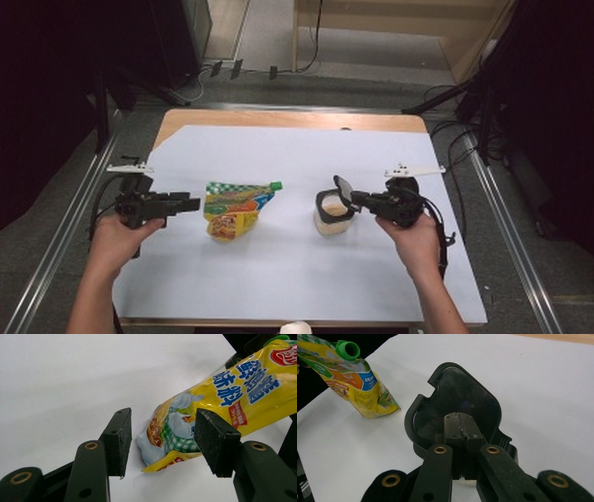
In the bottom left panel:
How far does the camera sit from the point at (275, 444)? Measure in cm. Tell me briefly.
Around 39.4 cm.
How far does the camera sit from the point at (98, 359)? Measure in cm. Tell me briefly.
Around 24.1 cm.
How far does the camera sit from the pouch at (216, 400)? Measure in cm. Tell me briefly.
Around 15.1 cm.
